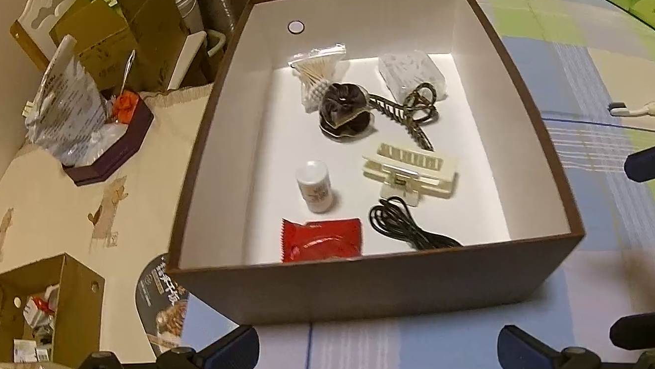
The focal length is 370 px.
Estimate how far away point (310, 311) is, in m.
0.26
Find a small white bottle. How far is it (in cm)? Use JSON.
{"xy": [314, 184], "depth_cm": 29.9}
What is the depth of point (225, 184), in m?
0.28
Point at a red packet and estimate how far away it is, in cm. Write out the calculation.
Location: (322, 240)
Endpoints: (281, 241), (362, 240)
Span in the image = sqrt((362 - 281)^2 + (241 - 240)^2) = 81 px
Physical span ≈ 6.8 cm
Depth = focal length * physical span / span in the image = 370 * 6.8 / 81 = 31.1 cm
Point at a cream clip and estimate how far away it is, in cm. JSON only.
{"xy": [410, 169], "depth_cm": 32.6}
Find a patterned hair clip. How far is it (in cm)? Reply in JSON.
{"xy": [415, 109], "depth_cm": 36.5}
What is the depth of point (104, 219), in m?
0.69
